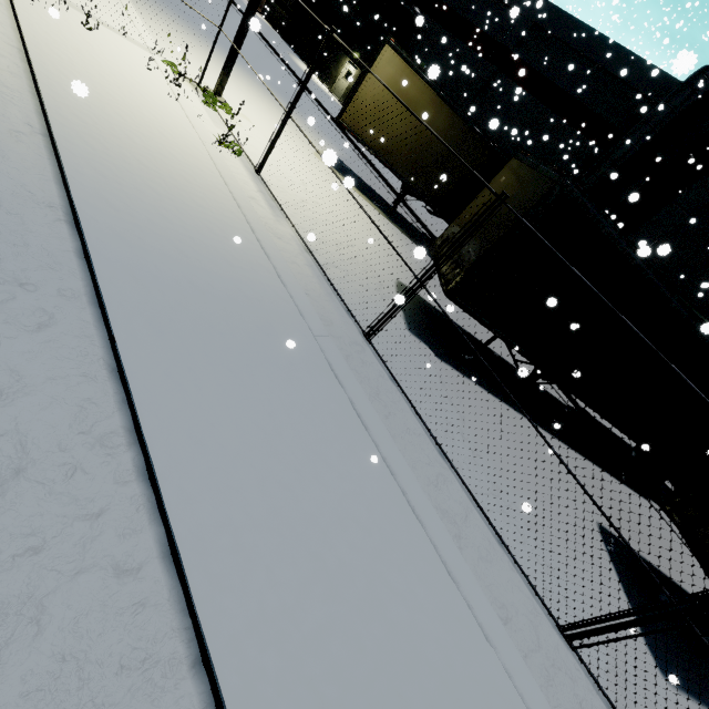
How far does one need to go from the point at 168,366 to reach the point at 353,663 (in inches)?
115

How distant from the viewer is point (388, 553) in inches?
140

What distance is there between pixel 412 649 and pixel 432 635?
30 cm

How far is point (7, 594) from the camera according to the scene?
1.97m

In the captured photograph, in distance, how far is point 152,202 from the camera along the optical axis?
4.80 metres

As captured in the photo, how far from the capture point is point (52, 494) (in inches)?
92.7

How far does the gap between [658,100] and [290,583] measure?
2394 centimetres

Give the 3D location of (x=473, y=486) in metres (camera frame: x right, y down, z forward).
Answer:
(1.86, 2.07, 5.54)

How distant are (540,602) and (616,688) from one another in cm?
109

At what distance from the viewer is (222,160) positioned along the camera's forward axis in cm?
701

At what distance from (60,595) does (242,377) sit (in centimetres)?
216

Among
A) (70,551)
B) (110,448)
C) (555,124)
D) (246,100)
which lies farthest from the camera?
(555,124)

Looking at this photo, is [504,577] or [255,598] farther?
[504,577]

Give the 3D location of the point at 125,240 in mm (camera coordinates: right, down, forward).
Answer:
(-2596, -1289, 4023)

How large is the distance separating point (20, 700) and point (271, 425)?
2.28 meters

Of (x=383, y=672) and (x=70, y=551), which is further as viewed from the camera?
(x=383, y=672)

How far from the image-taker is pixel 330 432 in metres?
4.11

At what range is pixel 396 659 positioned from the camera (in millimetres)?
2934

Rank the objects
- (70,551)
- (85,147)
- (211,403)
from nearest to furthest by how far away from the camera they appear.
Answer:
(70,551), (211,403), (85,147)

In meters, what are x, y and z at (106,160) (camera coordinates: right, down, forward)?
(-3.33, -2.61, 4.77)

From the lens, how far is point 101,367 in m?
3.10

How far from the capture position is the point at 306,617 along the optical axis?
8.88 feet

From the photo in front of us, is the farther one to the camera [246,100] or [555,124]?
[555,124]
